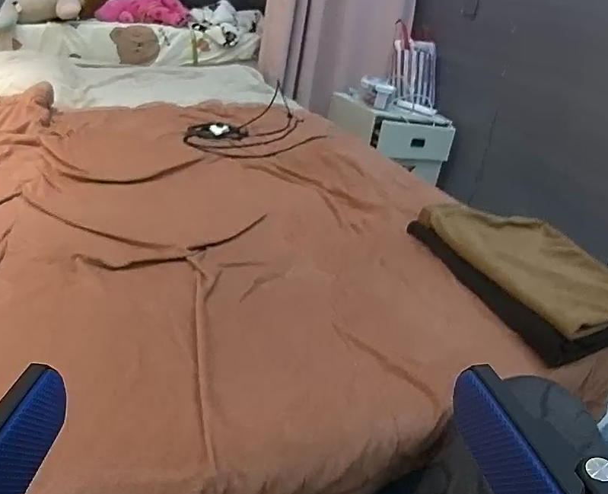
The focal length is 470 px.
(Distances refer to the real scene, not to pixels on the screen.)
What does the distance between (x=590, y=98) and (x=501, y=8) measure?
0.529m

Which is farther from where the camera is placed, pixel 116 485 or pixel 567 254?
pixel 567 254

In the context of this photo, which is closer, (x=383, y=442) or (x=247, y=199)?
(x=383, y=442)

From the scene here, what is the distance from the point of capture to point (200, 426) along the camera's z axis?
0.331 metres

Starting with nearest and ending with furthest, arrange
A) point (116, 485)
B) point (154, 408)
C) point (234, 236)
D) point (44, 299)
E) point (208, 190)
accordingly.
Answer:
point (116, 485) → point (154, 408) → point (44, 299) → point (234, 236) → point (208, 190)

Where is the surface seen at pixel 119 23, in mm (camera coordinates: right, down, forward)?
(-687, -854, 1547)

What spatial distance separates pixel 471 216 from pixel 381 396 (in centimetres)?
41.5

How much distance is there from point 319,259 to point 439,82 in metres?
1.584

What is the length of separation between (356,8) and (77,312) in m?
1.746

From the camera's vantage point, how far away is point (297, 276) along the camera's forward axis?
552mm

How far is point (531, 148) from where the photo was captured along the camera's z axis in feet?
4.991

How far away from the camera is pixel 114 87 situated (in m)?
1.177

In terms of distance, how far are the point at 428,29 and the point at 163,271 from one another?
1852mm

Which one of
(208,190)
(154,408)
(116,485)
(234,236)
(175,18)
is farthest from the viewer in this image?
(175,18)

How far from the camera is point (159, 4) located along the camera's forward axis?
1.601 m

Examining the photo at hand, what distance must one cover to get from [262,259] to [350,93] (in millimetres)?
1469

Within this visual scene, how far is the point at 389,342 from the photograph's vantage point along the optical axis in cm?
46.7

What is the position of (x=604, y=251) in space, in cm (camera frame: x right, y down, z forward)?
(97.2, 2.4, 129.2)

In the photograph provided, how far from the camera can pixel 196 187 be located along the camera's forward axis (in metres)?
0.724

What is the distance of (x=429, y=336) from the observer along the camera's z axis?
490mm

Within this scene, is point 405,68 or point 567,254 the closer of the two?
point 567,254

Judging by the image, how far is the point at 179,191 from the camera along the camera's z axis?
2.313ft

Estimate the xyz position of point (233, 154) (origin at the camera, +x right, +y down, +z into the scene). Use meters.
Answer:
(-0.133, -0.174, 0.871)
